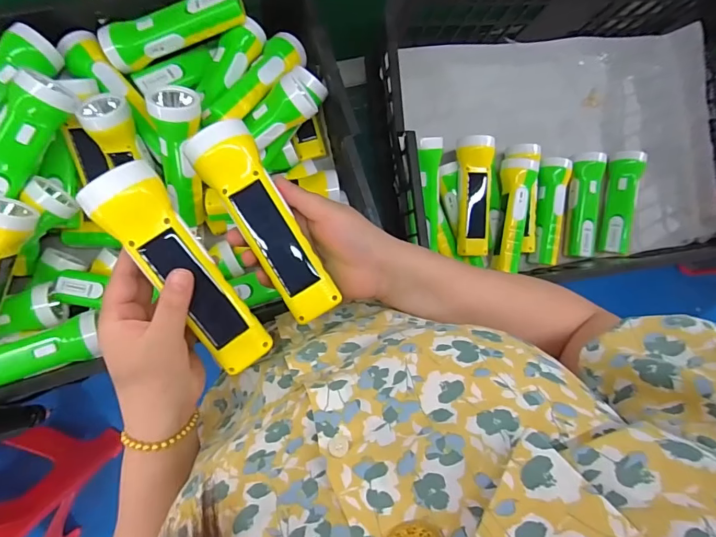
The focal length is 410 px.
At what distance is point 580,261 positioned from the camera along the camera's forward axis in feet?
2.39

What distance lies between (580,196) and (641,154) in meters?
0.15

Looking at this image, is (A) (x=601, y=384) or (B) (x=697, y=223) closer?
(A) (x=601, y=384)

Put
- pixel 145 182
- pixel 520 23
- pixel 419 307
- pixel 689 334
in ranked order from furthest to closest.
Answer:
pixel 520 23 → pixel 419 307 → pixel 145 182 → pixel 689 334

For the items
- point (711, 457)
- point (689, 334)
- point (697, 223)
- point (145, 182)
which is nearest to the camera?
point (711, 457)

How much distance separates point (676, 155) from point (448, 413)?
889mm

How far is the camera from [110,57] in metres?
0.50

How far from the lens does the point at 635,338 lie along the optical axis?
0.27m

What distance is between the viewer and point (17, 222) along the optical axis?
429 mm

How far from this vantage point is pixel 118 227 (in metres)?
0.29

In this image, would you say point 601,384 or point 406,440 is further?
point 601,384

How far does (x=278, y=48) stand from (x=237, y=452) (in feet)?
1.61

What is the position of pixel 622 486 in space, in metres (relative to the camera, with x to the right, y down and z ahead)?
(0.116, 0.095, 0.181)

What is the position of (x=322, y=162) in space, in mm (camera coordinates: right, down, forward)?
(-53, -160, 625)

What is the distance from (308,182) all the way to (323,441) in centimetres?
38.2

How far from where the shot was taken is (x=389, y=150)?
643 millimetres

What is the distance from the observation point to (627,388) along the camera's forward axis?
0.26 m

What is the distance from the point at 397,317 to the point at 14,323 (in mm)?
460

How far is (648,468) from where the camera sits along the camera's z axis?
181 mm

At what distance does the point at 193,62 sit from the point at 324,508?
1.818ft

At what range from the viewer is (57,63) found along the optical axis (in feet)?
1.58

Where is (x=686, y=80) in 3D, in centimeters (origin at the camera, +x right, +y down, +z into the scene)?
(61.8, -35.4, 77.8)

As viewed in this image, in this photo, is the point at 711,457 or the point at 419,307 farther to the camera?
the point at 419,307
